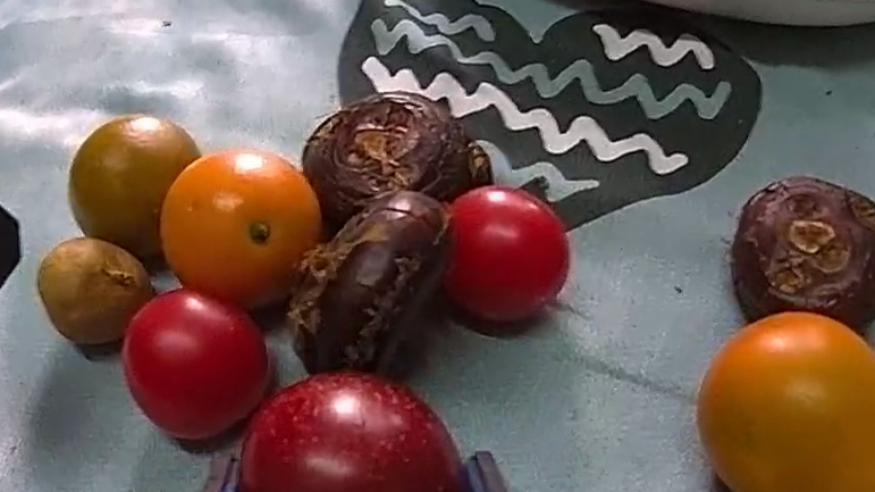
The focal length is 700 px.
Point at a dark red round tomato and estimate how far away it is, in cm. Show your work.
Location: (508, 266)
Edges: (504, 321), (512, 190)
Apparent span = sqrt((512 - 504)**2 + (321 - 190)**2) = 131 px
True span ~ 2.8 cm
Distance from the camera = focal length * true span / apparent span = 700 * 2.8 / 131 = 15.0 cm
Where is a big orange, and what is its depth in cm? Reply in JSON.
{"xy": [243, 215], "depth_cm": 14.6}
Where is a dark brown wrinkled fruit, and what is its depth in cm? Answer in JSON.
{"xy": [810, 246], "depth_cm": 13.1}
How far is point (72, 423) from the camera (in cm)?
15.5
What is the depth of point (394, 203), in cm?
13.4
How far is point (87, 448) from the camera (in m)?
0.150
